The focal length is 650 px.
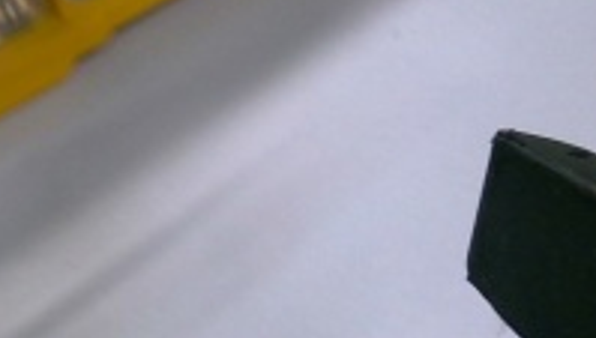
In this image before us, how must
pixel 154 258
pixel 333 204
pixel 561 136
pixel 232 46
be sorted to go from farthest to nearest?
pixel 232 46 > pixel 561 136 > pixel 333 204 > pixel 154 258

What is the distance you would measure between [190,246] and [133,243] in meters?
0.02

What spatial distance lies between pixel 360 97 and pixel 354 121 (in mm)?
14

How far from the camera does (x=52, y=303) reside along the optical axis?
219 mm

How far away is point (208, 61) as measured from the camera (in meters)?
0.30

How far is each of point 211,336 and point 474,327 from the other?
0.09m

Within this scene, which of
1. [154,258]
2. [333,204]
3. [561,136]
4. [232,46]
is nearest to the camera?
[154,258]

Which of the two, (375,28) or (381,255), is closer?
(381,255)

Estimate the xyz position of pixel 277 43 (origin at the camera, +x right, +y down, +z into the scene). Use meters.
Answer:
(-0.011, -0.059, 0.315)

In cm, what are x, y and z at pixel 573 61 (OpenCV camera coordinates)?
(11.8, -4.6, 31.7)

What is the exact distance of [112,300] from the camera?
8.73 inches

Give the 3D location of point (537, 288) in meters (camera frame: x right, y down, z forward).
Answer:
(0.031, 0.016, 0.094)

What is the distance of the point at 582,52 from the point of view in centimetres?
32.1

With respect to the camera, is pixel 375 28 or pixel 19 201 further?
pixel 375 28

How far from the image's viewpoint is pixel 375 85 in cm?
30.1

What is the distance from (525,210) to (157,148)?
196mm

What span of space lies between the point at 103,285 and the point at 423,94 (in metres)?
0.16

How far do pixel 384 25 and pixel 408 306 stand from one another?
0.15m

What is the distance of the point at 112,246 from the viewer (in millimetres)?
236

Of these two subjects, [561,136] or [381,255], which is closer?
[381,255]

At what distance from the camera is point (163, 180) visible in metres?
0.26

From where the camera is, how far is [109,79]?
29.3 cm

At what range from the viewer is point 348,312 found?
227 millimetres
